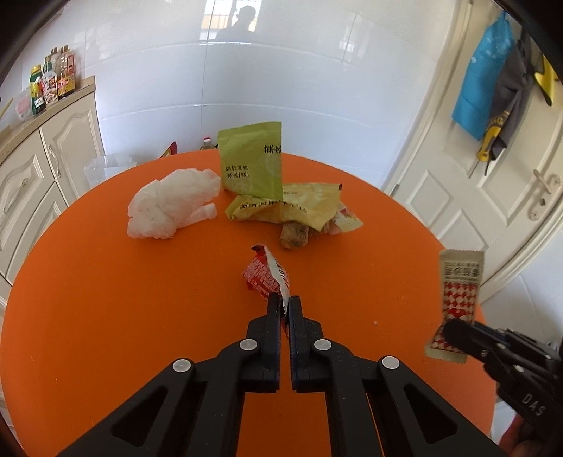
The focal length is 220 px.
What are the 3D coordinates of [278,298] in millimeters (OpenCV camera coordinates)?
(-1, 33, 112)

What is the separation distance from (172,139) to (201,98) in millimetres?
238

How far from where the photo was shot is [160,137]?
0.819m

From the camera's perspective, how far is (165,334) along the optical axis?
0.135m

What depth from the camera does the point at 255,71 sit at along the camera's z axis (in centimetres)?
67.0

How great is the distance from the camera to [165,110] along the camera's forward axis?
72.2cm

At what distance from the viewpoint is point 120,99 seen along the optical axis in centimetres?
61.2

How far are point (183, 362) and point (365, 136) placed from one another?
1142 mm

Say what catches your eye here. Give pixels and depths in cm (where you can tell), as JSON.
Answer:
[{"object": "red-and-white wrapper", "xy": [266, 278]}, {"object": "crumpled white tissue", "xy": [172, 206]}, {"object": "clear plastic container", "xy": [107, 169]}, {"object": "flattened yellow bag", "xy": [289, 207]}, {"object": "orange table", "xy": [106, 299], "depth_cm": 13.6}, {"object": "long beige-and-red sachet", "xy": [457, 299]}]

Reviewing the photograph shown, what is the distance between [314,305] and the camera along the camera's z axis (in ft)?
0.572

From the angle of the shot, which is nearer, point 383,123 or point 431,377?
point 431,377

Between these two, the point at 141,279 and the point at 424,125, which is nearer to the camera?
the point at 141,279

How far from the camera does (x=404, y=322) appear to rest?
0.176m

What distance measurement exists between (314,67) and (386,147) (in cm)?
59.3

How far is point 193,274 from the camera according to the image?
17.1 centimetres

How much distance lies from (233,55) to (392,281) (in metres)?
0.871

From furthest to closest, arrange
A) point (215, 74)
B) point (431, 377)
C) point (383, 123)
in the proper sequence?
point (383, 123) → point (215, 74) → point (431, 377)

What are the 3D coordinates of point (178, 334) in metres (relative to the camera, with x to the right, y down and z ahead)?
(-0.074, 0.073, 0.138)
